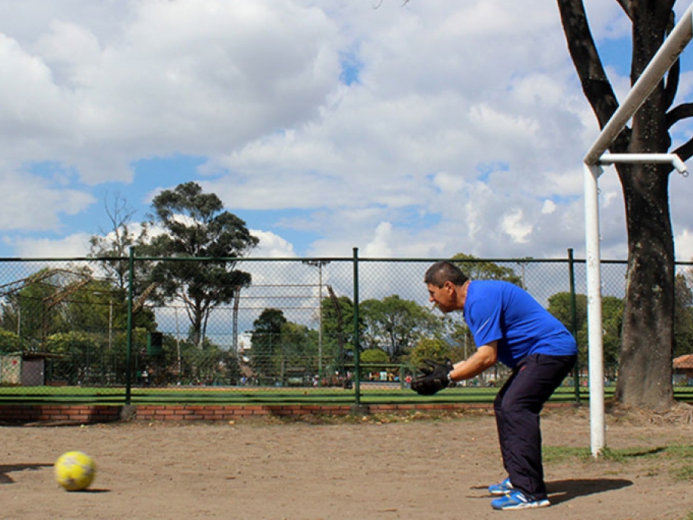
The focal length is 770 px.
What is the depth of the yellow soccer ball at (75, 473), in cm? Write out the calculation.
Opposite edges: (53, 470), (96, 470)
Real span: about 26.8 cm
Apparent span = 96 - 53 = 43 px
Distance from the camera = focal length * real span / apparent span = 770 * 26.8 / 43 = 479.9 cm
